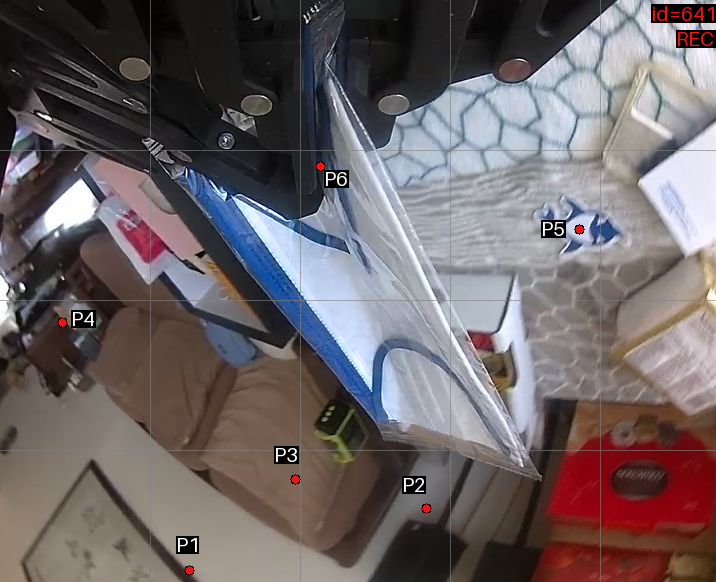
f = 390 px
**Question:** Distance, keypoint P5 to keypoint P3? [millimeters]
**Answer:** Roughly 1014 millimeters.

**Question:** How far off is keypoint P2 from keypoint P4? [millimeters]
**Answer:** Roughly 2873 millimeters.

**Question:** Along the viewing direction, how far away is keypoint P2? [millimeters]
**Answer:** Roughly 1072 millimeters.

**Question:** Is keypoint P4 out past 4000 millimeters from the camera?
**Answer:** No.

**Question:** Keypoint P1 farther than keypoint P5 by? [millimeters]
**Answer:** Roughly 878 millimeters.

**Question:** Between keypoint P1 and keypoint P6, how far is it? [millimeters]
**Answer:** Roughly 1644 millimeters.

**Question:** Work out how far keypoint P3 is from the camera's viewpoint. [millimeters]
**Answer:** Roughly 1012 millimeters.

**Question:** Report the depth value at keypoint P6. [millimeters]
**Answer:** Roughly 110 millimeters.

